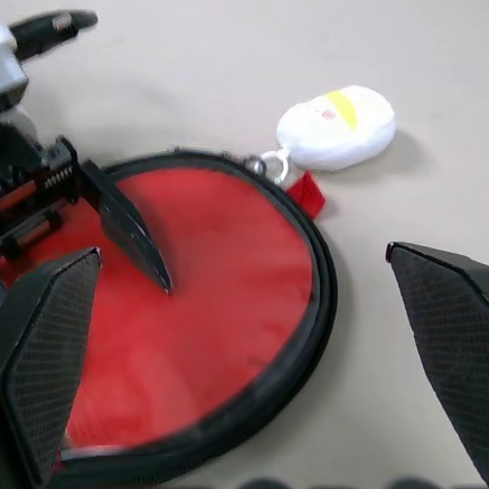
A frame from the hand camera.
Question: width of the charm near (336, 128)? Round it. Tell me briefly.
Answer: The width across the charm near (336, 128) works out to 0.05 metres.

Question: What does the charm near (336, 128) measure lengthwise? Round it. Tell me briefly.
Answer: In real life, the charm near (336, 128) is about 0.07 metres long.

